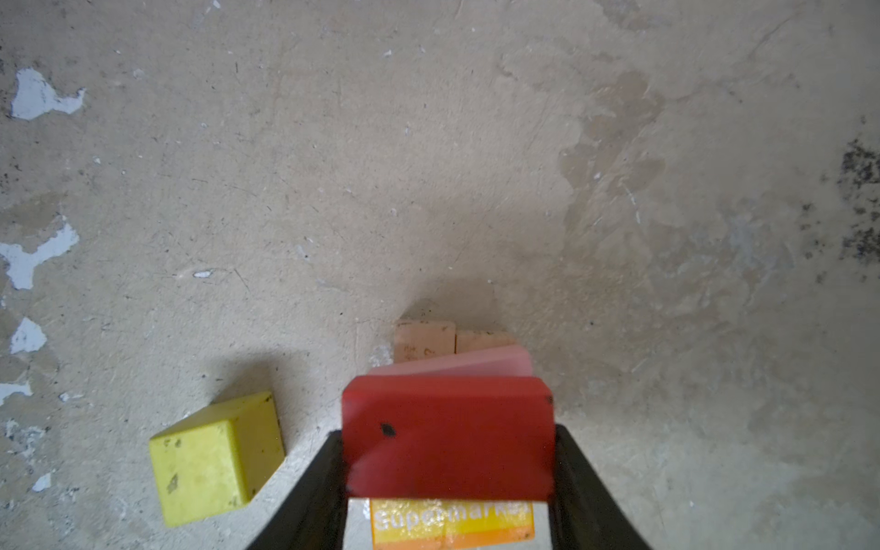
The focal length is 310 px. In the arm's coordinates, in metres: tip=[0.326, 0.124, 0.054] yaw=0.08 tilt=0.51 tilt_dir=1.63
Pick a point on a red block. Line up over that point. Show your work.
Red block: pixel (447, 429)
Going straight down, the gripper lands at: (435, 450)
Error right in the picture ~ 0.003 m
Error up in the picture ~ 0.010 m
Picture right, in the arm's axes = (cos(yaw), sin(yaw)) = (cos(0.08), sin(0.08)) = (0.997, 0.080)
Picture up, in the arm's axes = (-sin(yaw), cos(yaw)) = (-0.080, 0.997)
Move = error right * picture right + error up * picture up = 0.003 * (0.997, 0.080) + 0.010 * (-0.080, 0.997) = (0.002, 0.010) m
Goal = tip + move = (0.326, 0.124) + (0.002, 0.010) = (0.328, 0.134) m
Length of the move = sqrt(0.002**2 + 0.010**2) = 0.010 m
Lined up already (within 0.02 m)? 0.010 < 0.02, so yes
